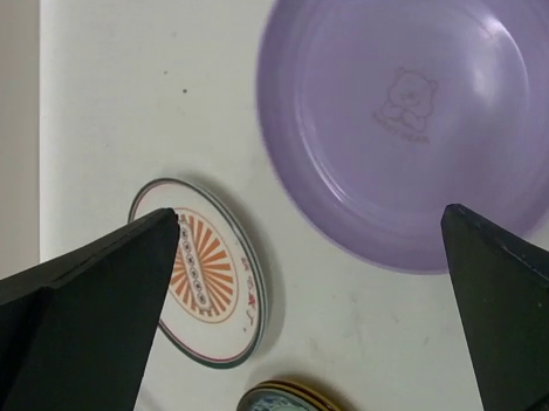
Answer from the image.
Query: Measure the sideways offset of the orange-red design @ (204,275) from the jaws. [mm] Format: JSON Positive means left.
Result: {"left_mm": 103}
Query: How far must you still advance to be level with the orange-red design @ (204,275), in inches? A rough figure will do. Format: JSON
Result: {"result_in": 4}
